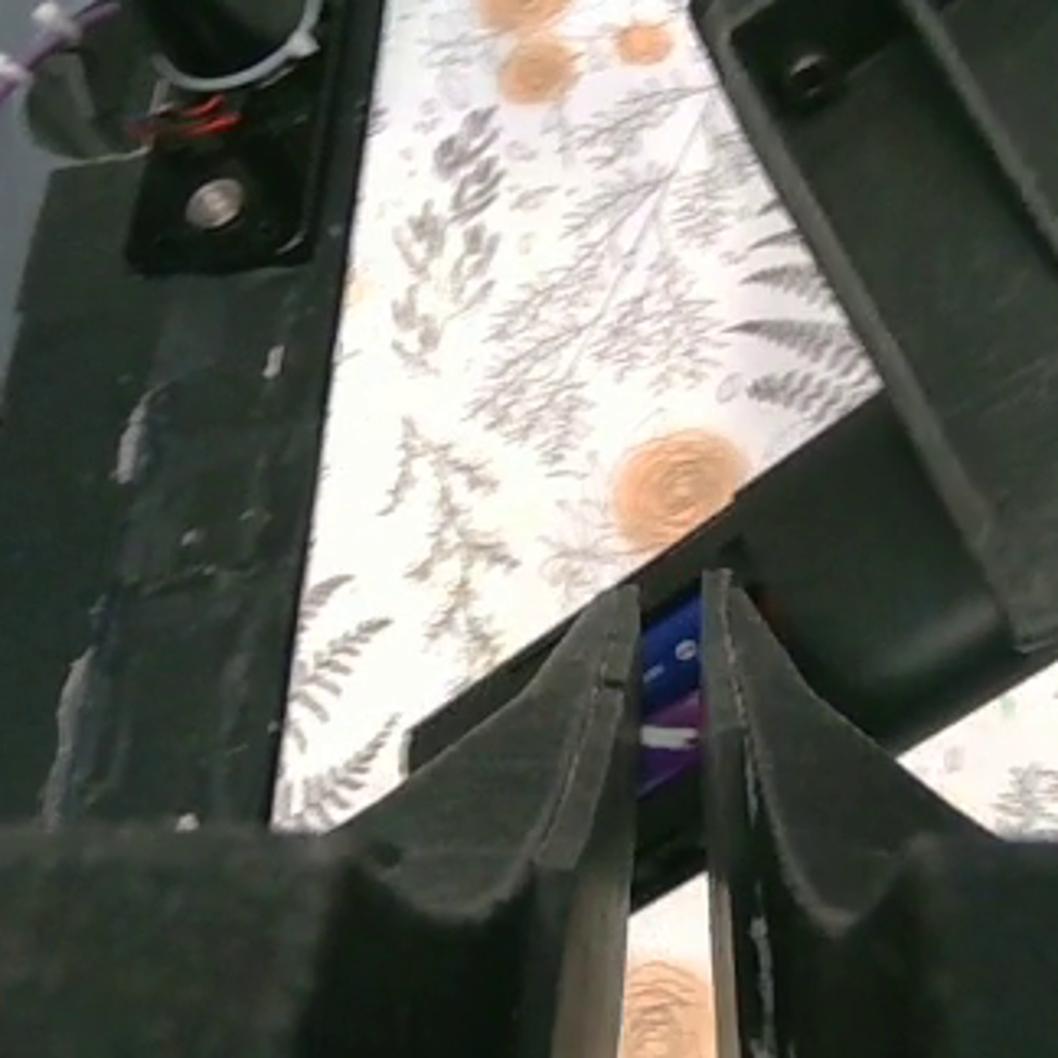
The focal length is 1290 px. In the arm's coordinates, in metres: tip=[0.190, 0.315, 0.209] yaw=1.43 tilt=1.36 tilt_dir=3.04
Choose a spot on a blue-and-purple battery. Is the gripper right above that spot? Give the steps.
Blue-and-purple battery: pixel (671, 690)
Where the gripper would land: (680, 632)
Error right in the picture: about -0.001 m
Error up in the picture: about -0.006 m
Picture right, in the arm's axes = (cos(yaw), sin(yaw)) = (cos(1.43), sin(1.43)) = (0.140, 0.990)
Picture up, in the arm's axes = (-sin(yaw), cos(yaw)) = (-0.990, 0.140)
Move = error right * picture right + error up * picture up = -0.001 * (0.140, 0.990) + (-0.006) * (-0.990, 0.140) = (0.006, -0.002) m
New position = tip + move = (0.190, 0.315) + (0.006, -0.002) = (0.196, 0.313) m
Distance to move = sqrt(0.006^2 + (-0.002)^2) = 0.006 m
Lined up (within 0.02 m)? 0.006 < 0.02, so yes
